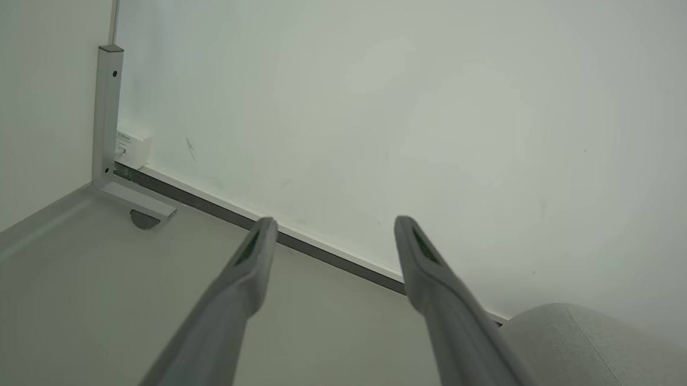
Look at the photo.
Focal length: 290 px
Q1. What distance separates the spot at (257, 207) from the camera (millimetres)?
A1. Looks like 807 mm.

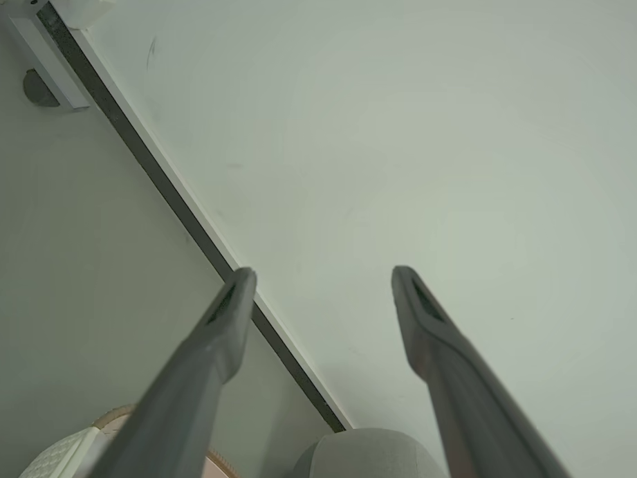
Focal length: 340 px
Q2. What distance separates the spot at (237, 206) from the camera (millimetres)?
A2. Looks like 765 mm.

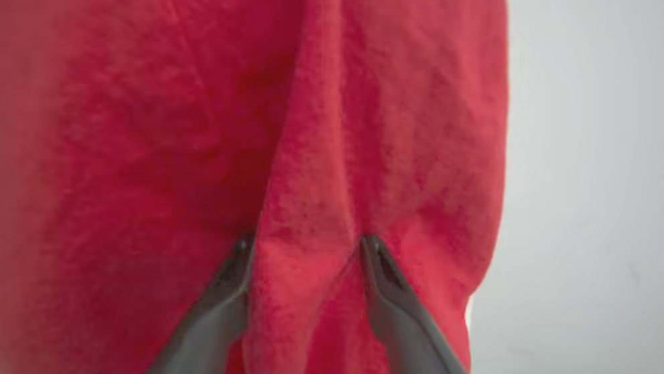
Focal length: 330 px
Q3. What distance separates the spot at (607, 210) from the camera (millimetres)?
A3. Looks like 510 mm.

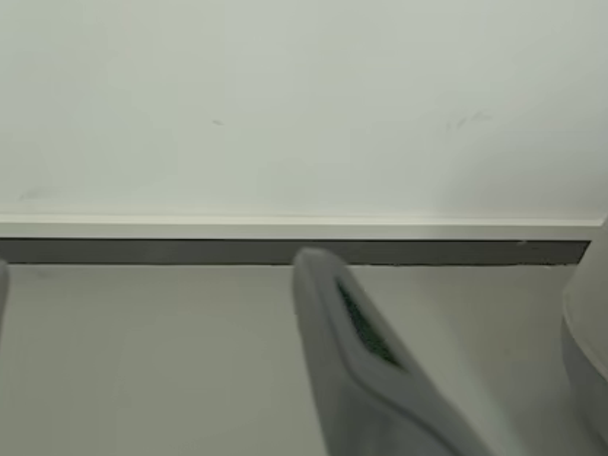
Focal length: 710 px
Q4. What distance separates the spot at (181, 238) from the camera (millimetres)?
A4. Looks like 843 mm.

